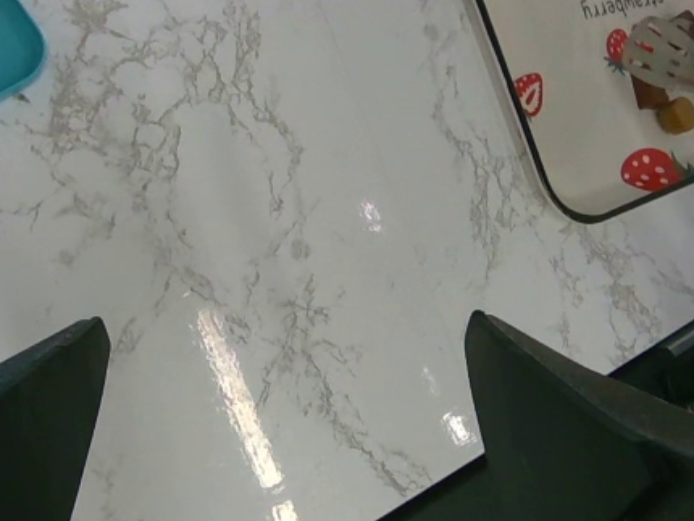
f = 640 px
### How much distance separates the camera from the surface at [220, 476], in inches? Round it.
About 13in.

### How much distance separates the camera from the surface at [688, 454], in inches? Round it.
About 3in.

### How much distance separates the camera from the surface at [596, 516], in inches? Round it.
About 4in.

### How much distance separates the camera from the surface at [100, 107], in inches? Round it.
About 13in.

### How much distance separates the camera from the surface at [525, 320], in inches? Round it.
About 18in.

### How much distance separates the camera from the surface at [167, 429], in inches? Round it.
About 13in.

